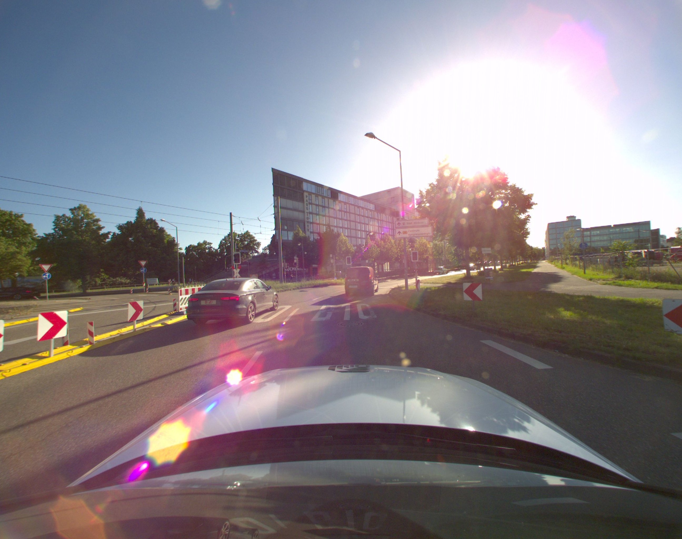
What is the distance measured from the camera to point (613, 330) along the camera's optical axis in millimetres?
5003

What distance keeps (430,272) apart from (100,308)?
4785 centimetres

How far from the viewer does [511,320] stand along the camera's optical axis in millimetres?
6220

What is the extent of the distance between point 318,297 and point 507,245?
28.7 m

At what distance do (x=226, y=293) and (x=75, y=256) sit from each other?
151ft

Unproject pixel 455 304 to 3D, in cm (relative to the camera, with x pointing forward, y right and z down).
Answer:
(861, 370, 122)

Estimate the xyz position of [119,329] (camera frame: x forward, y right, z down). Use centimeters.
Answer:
(765, -678, 182)

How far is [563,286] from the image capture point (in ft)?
49.7

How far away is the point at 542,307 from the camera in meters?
8.32

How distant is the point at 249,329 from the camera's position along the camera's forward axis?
7080 mm

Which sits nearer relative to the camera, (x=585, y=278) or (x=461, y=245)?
(x=585, y=278)

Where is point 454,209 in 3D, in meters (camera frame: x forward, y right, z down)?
(22.81, 9.75, -5.11)

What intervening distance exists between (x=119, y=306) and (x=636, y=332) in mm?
20054

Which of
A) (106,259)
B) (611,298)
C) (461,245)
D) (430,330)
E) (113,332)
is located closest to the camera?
(430,330)

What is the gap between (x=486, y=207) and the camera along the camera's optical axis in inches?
875

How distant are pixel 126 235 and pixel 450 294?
151ft

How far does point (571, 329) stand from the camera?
515 cm

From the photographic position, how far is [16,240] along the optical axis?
4881cm

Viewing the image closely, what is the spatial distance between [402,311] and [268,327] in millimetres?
4700

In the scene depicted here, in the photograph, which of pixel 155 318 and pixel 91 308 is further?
pixel 91 308

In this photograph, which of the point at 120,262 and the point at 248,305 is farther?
the point at 120,262

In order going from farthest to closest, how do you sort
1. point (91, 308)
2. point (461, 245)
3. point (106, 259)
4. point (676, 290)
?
point (106, 259), point (461, 245), point (91, 308), point (676, 290)

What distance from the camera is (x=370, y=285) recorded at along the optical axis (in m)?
14.6
